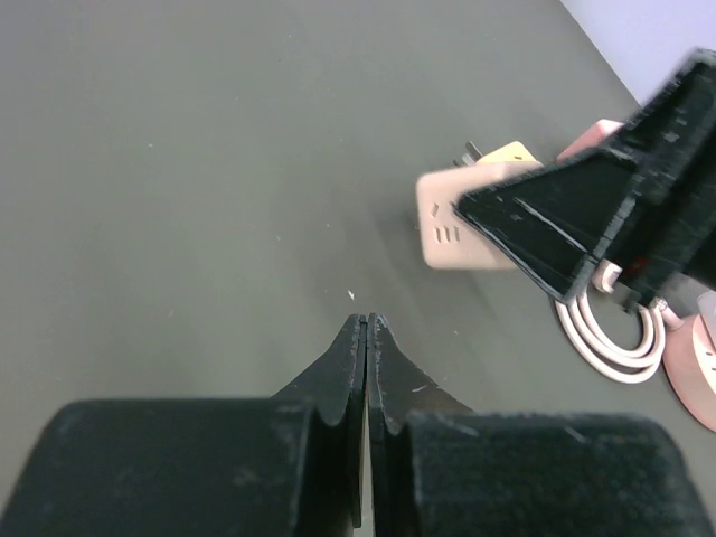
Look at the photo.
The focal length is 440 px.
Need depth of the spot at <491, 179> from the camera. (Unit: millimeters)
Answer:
224
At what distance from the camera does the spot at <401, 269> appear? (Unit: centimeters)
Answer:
30.8
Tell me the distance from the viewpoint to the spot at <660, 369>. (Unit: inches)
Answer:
14.4
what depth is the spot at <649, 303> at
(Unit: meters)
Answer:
0.175
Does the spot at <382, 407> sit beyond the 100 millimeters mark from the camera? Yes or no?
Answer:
No.
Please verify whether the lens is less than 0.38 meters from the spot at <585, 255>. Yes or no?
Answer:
Yes.
